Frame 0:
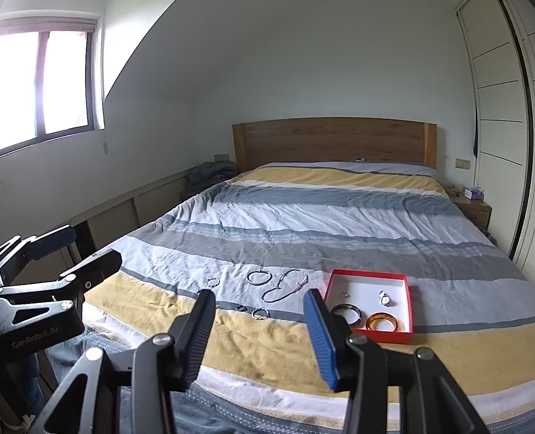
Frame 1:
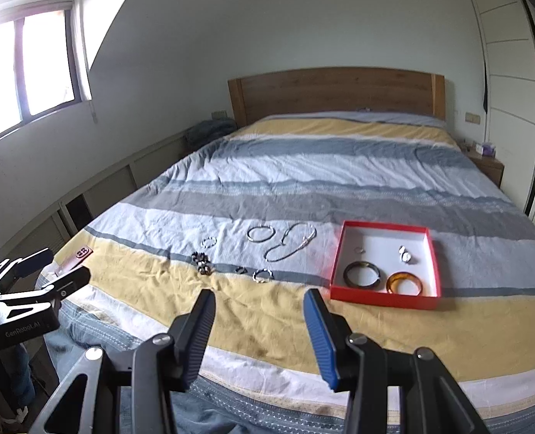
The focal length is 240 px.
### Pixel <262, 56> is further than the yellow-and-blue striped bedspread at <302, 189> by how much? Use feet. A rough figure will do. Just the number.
3

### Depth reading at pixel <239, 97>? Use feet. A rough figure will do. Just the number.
6

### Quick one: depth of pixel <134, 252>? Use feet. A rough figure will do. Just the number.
2

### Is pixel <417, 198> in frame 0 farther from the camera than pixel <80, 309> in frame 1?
yes

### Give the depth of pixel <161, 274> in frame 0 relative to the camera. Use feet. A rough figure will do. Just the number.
2

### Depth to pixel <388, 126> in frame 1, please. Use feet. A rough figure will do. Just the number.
4

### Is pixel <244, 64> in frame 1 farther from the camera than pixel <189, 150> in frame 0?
no

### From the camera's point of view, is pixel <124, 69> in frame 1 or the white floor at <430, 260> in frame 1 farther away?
pixel <124, 69> in frame 1

